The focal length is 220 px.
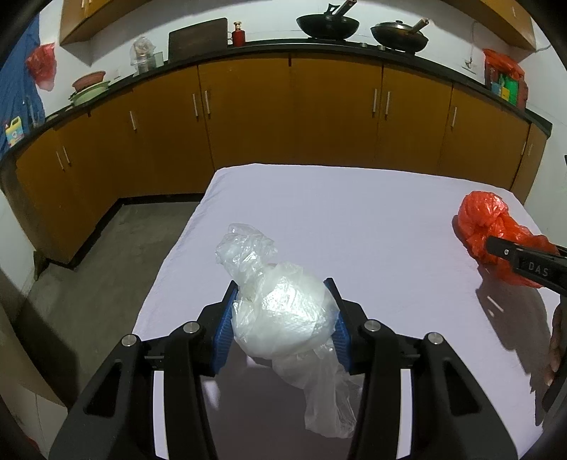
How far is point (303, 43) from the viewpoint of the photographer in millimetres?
594

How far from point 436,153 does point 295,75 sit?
0.77 m

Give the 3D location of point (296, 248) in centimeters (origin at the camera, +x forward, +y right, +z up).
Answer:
(19.9, 1.2, -1.7)

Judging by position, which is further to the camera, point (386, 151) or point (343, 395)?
point (386, 151)

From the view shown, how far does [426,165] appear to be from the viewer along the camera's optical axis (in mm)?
900

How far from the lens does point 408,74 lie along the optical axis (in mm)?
623

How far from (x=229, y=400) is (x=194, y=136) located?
1021 millimetres

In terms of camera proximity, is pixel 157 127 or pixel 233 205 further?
pixel 157 127

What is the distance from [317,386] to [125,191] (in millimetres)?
1464

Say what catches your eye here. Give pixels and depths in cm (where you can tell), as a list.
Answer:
- crumpled clear plastic bag [284, 315]
- white-covered table [319, 205]: 24.7 cm

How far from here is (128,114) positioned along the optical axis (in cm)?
77.4

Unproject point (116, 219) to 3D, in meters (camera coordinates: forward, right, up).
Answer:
(1.108, -1.075, 0.067)

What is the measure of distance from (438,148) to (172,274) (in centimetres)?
117.3

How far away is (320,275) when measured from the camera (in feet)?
0.58

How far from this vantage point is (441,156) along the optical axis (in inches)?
33.50

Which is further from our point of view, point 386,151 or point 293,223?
point 386,151

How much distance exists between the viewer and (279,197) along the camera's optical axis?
261 mm

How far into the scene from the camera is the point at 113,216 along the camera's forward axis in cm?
112.9
